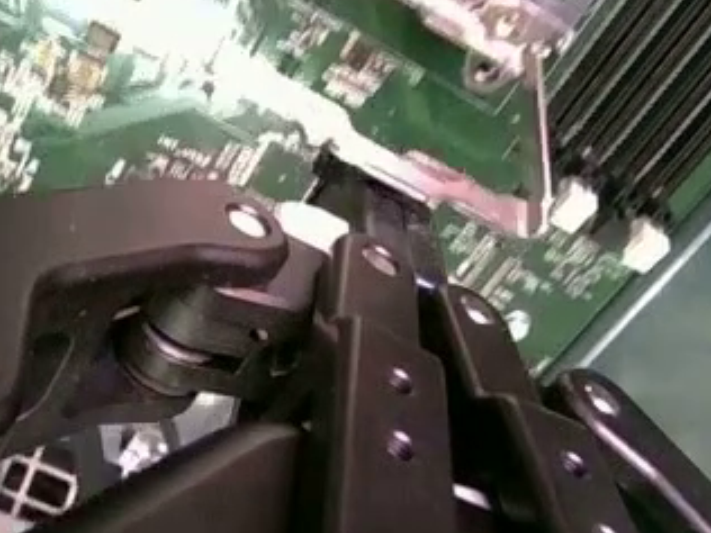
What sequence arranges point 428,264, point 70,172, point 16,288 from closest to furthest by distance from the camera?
point 16,288
point 428,264
point 70,172

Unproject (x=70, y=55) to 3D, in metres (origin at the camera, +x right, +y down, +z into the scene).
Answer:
(-0.064, -0.047, 0.196)

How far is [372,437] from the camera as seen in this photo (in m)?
0.085

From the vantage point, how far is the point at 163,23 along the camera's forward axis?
0.192 m

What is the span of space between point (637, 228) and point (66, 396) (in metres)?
0.144

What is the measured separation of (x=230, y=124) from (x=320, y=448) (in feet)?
0.437

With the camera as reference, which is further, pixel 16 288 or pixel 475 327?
pixel 475 327

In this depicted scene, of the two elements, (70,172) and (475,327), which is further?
(70,172)

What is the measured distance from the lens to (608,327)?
0.231 meters

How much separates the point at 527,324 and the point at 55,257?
16.5 centimetres

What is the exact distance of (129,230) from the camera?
0.333 feet

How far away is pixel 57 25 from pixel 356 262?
10.9 cm

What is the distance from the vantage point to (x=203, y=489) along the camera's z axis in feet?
0.258

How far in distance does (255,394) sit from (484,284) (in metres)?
0.121

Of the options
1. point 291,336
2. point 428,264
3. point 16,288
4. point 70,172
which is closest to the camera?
point 16,288

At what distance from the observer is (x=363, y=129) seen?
207 mm

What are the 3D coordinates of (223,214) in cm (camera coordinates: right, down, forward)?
(-1.7, -0.7, 11.5)

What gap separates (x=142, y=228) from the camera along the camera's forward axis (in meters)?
0.103

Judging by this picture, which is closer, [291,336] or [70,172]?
[291,336]

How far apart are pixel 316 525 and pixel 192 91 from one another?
0.474 ft

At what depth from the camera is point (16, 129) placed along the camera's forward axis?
0.205 m

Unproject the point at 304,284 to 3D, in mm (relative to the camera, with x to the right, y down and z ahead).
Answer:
(-7, 2, 122)

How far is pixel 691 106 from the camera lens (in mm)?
202
